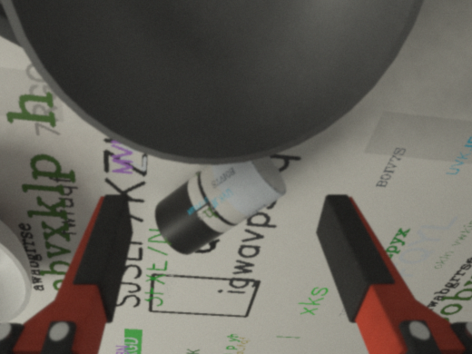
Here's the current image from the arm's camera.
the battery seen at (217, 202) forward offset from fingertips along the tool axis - 1.2 cm
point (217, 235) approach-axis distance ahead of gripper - 1.2 cm
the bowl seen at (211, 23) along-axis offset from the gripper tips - 3.8 cm
